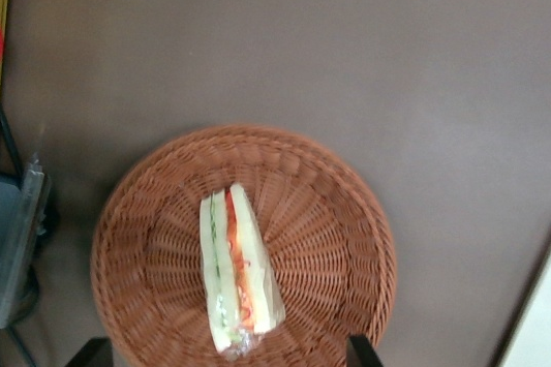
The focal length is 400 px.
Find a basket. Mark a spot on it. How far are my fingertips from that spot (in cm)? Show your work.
Where the fingertips would meet: pixel (252, 339), depth ≈ 16.3 cm
Basket: pixel (331, 217), depth ≈ 41.8 cm
Ahead = object depth - fingertip depth = 41.8 - 16.3 = 25.5 cm
Right of the fingertips ≈ 6.3 cm
Down from the fingertips ≈ -4.6 cm
Straight-line distance = sqrt(ahead^2 + right^2 + down^2) = sqrt(25.5^2 + 6.3^2 + (-4.6)^2) = 26.7 cm
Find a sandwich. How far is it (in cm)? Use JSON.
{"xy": [238, 273], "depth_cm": 34.2}
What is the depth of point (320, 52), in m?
0.400
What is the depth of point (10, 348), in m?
0.458
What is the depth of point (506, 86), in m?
0.405
